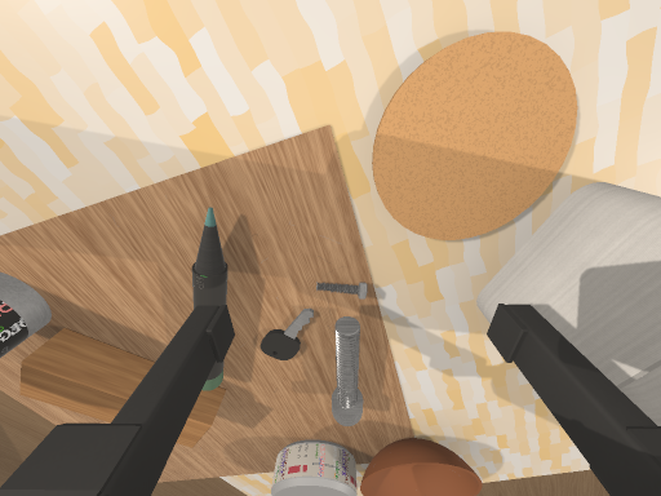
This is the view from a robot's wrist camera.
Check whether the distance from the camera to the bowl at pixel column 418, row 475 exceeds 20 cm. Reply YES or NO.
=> YES
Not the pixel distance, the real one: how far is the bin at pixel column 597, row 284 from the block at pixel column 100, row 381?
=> About 28.6 cm apart.
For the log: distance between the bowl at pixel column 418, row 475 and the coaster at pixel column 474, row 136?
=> roughly 33.3 cm
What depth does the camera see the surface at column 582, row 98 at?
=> Somewhere near 10.3 cm.
